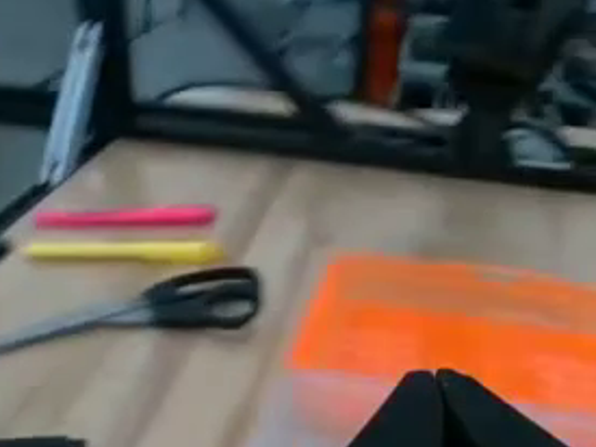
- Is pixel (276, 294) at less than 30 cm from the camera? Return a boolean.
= false
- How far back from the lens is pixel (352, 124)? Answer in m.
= 0.695
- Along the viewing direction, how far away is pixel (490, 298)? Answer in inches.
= 16.9
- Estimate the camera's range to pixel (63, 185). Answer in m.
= 0.615
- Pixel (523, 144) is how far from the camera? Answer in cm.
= 64.5
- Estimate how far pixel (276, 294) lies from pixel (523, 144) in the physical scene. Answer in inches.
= 12.0
